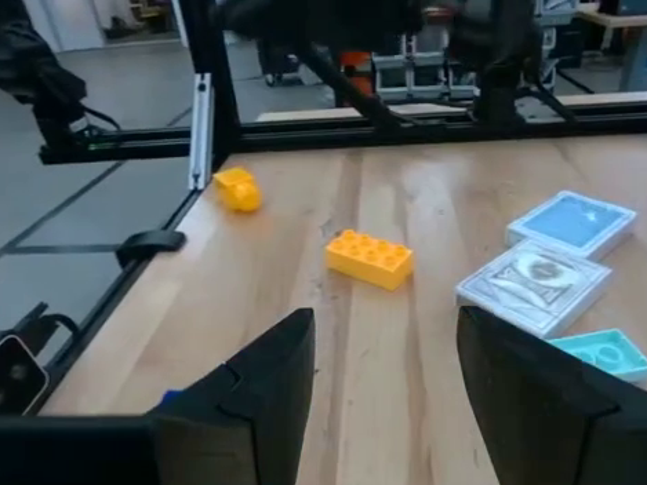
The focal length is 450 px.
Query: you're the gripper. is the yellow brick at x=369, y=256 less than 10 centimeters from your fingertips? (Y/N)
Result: N
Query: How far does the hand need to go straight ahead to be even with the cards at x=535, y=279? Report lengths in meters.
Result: 0.181
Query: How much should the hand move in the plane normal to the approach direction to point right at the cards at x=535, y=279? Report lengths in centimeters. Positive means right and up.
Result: 12.1, -7.2
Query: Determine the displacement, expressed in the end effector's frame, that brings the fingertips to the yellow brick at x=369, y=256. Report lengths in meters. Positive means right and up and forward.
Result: 0.009, -0.070, 0.217
